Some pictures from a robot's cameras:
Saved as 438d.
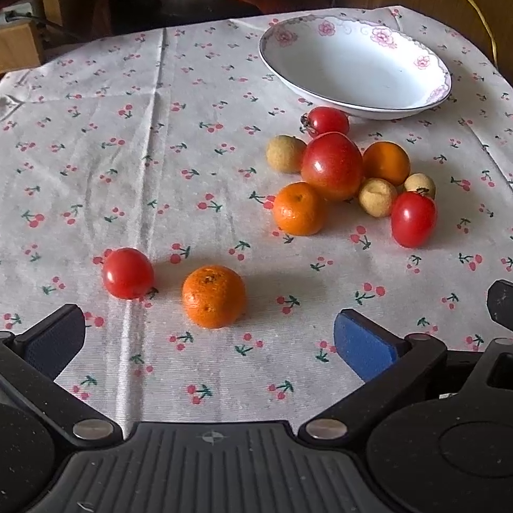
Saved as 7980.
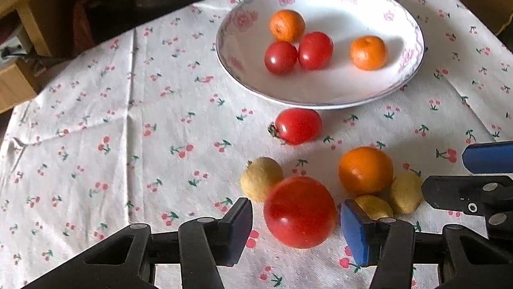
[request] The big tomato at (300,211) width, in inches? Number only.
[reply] 1.5
